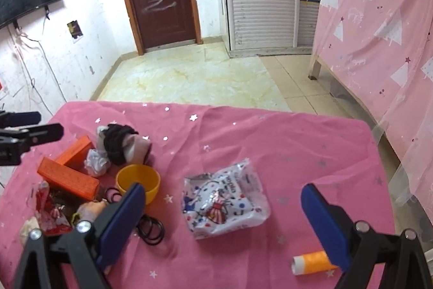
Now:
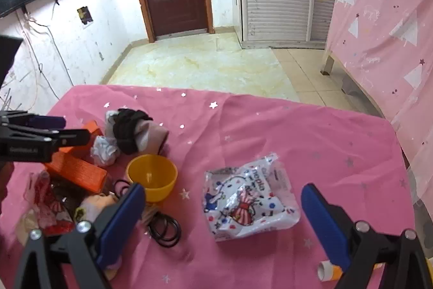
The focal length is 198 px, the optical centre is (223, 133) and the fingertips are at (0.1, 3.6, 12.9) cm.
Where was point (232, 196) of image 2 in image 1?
[207, 198]
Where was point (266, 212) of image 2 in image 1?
[237, 211]
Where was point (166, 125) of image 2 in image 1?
[151, 137]
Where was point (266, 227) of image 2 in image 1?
[238, 225]
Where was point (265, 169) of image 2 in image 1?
[237, 173]
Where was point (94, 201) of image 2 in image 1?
[88, 207]
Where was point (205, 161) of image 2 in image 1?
[186, 169]
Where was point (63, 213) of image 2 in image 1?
[61, 218]
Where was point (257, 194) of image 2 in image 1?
[228, 195]
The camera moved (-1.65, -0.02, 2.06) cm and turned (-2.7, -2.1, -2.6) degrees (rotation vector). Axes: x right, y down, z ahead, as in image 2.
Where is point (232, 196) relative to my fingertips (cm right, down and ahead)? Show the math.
In image 1: (207, 198)
Lens distortion: too large to triangulate
Estimated depth ≈ 14.1 cm
Right of the camera ≈ 0.7 cm
Down from the camera ≈ 4.7 cm
Offset = (right, down, depth) - fingertips = (0.7, 4.7, 14.1) - (0.1, 3.6, 12.9) = (0.6, 1.1, 1.2) cm
Would the fingertips close on that exact spot? maybe
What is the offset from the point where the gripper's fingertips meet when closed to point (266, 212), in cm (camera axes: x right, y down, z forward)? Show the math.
In image 1: (237, 211)
Lens distortion: too large to triangulate
Estimated depth ≈ 12.9 cm
Right of the camera ≈ 3.0 cm
Down from the camera ≈ 5.6 cm
Offset = (right, down, depth) - fingertips = (3.0, 5.6, 12.9) - (0.1, 3.6, 12.9) = (2.9, 2.0, 0.0) cm
Would the fingertips close on that exact spot? no
